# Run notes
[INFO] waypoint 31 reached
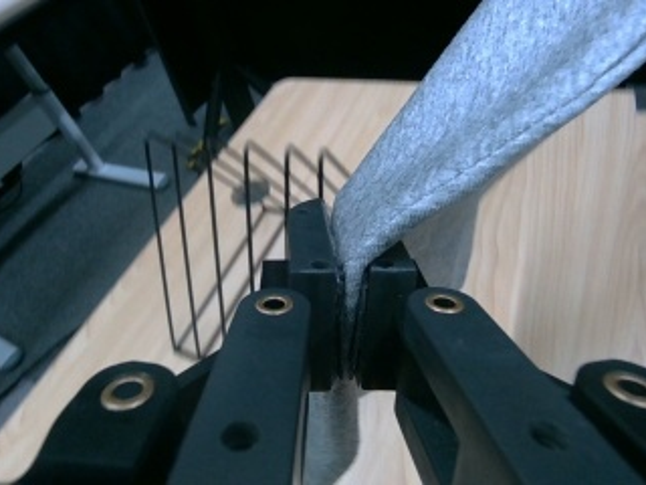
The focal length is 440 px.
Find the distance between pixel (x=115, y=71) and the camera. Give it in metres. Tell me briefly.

It's about 2.31 m away.

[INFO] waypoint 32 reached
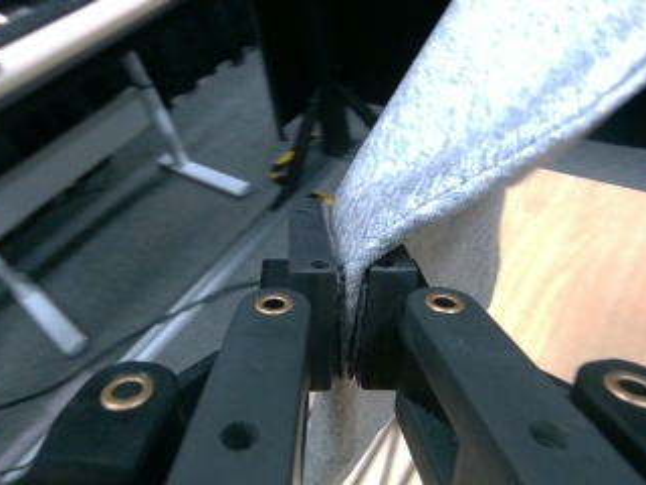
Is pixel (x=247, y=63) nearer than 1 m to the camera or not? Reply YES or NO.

NO

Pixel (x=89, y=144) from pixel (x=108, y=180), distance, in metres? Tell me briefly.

That's roughly 0.44 m.

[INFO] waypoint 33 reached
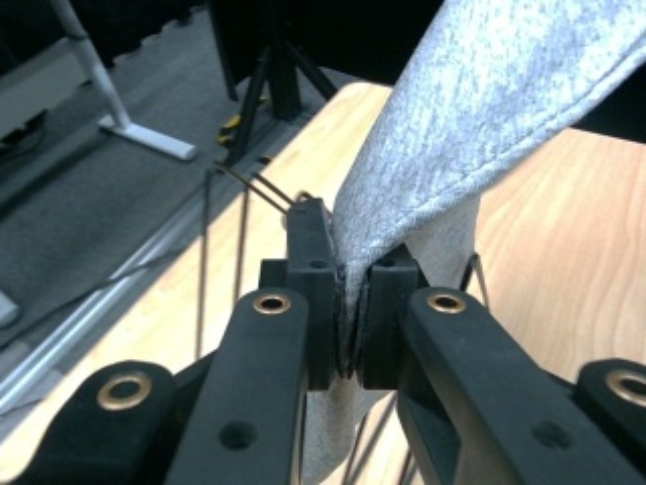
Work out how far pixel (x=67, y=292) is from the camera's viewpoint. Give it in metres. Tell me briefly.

Depth: 1.23 m.

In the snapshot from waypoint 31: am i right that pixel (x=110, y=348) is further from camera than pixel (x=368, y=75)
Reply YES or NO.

NO

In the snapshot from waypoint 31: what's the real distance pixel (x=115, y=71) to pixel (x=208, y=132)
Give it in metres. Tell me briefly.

I get 1.22 m.

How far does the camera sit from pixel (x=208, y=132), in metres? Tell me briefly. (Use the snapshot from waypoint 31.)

Estimated at 1.49 m.

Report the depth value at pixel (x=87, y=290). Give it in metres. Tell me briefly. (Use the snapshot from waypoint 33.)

It's 1.23 m away.

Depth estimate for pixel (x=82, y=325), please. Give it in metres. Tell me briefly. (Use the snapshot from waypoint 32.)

Looks like 1.34 m.

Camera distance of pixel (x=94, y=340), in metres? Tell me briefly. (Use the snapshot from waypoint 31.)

I'd estimate 0.43 m.

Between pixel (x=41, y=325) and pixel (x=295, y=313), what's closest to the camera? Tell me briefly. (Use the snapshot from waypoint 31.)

Pixel (x=295, y=313), I think.

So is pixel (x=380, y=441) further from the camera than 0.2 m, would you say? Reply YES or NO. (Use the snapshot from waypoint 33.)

YES

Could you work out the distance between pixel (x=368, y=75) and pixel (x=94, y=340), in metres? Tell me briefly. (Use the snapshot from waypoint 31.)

I get 1.12 m.

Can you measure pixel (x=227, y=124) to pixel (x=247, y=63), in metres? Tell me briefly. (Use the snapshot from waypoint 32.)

roughly 0.61 m

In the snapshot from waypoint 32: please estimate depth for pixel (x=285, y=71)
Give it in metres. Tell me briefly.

1.38 m or so.

